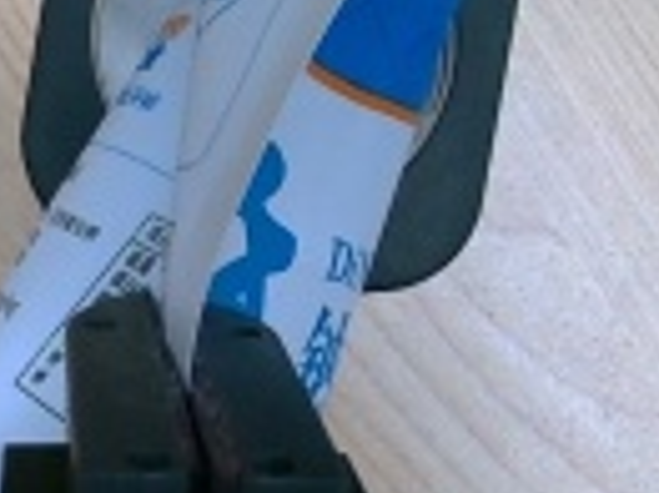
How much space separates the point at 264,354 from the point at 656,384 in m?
0.196

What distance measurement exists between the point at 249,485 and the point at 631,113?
0.723 feet

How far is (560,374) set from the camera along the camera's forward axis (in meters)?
0.271

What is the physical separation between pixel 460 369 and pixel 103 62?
0.128 m

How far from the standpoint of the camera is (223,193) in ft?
0.344

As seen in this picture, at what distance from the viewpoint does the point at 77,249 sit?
0.127m

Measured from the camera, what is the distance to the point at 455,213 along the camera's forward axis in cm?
18.1

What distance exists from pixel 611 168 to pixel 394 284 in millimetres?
115

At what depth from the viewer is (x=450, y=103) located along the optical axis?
0.182 metres

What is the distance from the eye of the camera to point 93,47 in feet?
0.557

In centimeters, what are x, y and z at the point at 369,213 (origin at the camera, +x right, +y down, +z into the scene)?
(0.4, -0.4, 14.5)

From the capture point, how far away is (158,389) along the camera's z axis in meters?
0.090

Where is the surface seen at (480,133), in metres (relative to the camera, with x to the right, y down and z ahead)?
(0.022, -0.017, 0.183)

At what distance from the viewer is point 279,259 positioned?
0.428 feet

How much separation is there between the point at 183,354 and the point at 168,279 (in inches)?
0.55

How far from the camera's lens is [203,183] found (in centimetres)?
10.7

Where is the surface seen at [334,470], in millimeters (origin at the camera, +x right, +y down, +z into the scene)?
(0, 16, 79)
